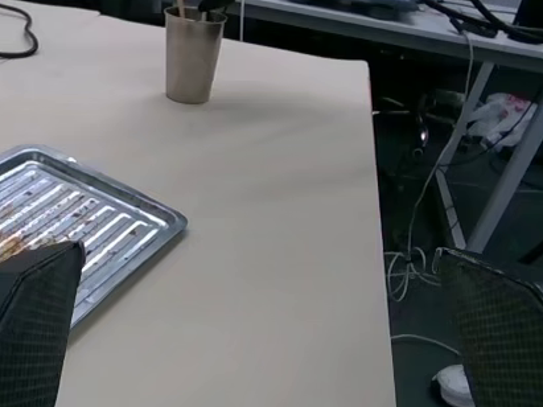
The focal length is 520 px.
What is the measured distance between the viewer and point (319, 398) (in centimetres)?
24.4

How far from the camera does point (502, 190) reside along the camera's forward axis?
4.748 feet

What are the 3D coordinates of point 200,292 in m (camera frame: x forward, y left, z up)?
(0.293, 0.041, -0.051)

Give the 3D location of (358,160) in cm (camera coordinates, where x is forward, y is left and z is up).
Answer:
(48.5, -7.8, 3.8)

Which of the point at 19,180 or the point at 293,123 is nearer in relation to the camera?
the point at 19,180

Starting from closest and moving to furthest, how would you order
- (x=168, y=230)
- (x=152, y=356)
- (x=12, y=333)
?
(x=12, y=333), (x=152, y=356), (x=168, y=230)

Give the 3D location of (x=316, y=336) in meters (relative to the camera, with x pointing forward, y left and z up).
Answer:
(0.280, -0.024, -0.072)

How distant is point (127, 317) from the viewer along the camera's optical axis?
0.27m

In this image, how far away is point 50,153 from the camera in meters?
0.37

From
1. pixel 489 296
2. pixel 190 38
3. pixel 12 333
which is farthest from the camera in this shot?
pixel 190 38

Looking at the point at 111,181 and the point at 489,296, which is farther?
the point at 111,181

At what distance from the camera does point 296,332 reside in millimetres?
279

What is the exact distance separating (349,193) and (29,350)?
0.37 metres

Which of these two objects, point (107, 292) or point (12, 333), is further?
point (107, 292)

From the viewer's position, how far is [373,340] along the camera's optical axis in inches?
11.26

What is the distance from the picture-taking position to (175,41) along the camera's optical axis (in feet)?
1.68

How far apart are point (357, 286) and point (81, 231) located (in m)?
0.17

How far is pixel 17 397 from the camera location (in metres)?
0.07

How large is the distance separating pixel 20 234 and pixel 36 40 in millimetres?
408

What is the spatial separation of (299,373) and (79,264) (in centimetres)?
17.8

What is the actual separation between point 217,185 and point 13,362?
1.108ft

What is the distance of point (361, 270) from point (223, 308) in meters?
0.10

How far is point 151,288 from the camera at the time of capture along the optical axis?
0.29m
